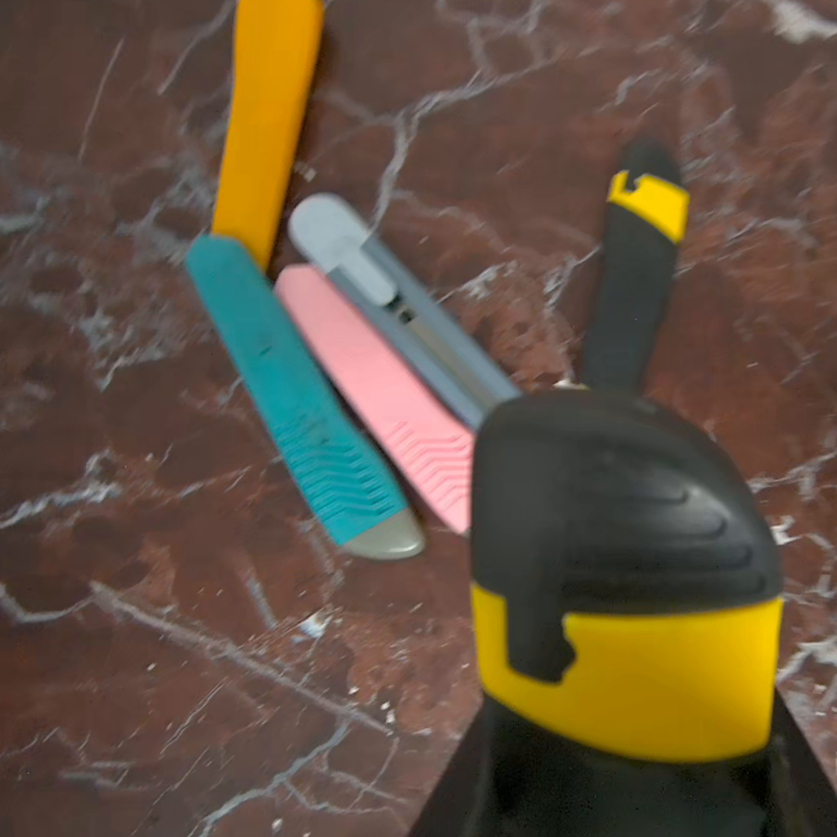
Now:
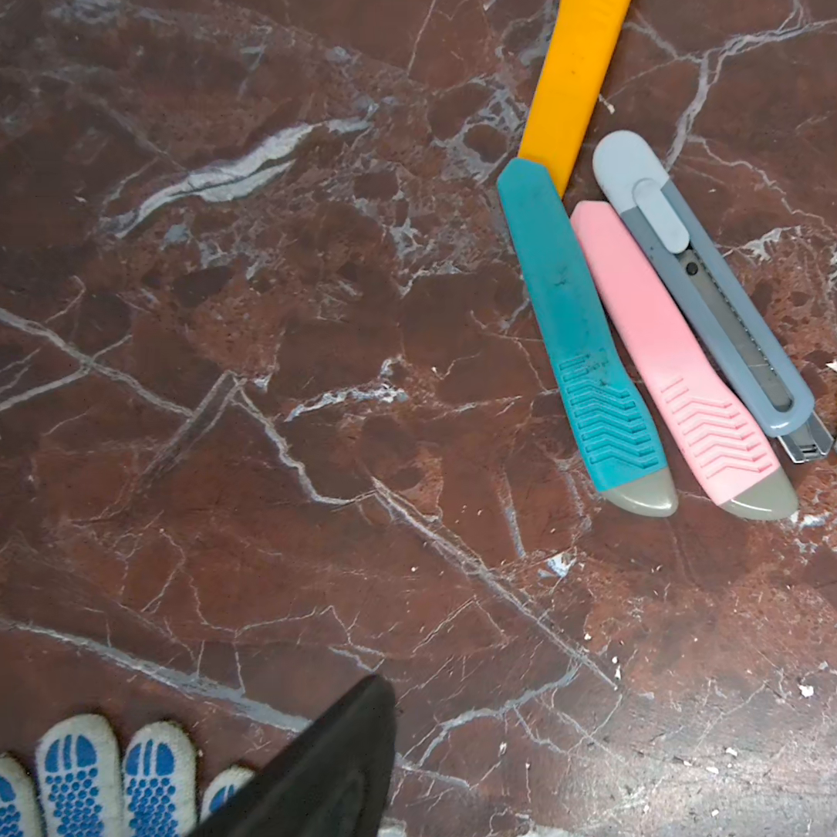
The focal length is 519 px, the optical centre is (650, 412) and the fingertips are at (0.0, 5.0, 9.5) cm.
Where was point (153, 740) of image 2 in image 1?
out of view
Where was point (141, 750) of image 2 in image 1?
out of view
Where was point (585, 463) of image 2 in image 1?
[320, 521]
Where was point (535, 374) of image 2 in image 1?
[262, 443]
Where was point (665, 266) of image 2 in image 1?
[377, 318]
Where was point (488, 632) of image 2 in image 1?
[245, 712]
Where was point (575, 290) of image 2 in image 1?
[283, 356]
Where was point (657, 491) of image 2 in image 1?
[398, 533]
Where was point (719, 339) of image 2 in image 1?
[440, 378]
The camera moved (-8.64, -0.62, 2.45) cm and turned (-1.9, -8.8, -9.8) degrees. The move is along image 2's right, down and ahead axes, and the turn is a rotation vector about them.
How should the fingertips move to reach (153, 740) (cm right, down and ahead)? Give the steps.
In image 1: out of view, so can't triangulate
Estimated depth ≈ 22.0 cm
Right of the camera ≈ -21.2 cm
Down from the camera ≈ 13.1 cm
Offset = (right, down, depth) - fingertips = (-21.2, 13.1, 22.0) - (0.0, 5.0, 9.5) = (-21.2, 8.1, 12.5) cm
Between the fingers? no
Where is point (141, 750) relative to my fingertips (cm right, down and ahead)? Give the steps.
In image 1: out of view, so can't triangulate
Estimated depth ≈ 21.9 cm
Right of the camera ≈ -21.6 cm
Down from the camera ≈ 13.4 cm
Offset = (right, down, depth) - fingertips = (-21.6, 13.4, 21.9) - (0.0, 5.0, 9.5) = (-21.6, 8.4, 12.4) cm
Between the fingers? no
